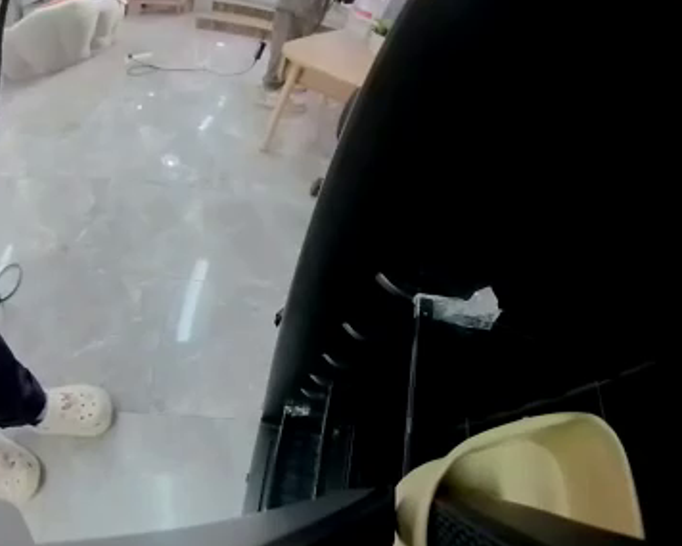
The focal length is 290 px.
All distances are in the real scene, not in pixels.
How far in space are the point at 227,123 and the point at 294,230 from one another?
717 mm

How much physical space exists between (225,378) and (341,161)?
30.14 inches

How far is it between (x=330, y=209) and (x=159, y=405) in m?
0.772

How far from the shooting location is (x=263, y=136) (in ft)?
4.519

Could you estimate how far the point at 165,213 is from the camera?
0.995 m

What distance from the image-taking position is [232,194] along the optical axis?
1125mm

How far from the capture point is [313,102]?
170.9cm

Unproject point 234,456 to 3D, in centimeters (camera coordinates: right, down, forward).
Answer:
(-28.9, 43.7, 63.4)

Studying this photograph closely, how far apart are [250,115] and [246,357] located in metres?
1.218

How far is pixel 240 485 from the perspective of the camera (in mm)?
594

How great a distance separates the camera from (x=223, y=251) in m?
0.974

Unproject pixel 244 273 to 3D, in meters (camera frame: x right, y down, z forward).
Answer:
(-0.308, -0.006, 0.954)

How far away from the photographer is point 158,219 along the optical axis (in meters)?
0.973

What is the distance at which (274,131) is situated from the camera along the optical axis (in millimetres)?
1265

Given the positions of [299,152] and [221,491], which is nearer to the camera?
[221,491]

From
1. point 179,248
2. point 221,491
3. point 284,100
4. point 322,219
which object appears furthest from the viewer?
point 284,100

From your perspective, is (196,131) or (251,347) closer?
(251,347)
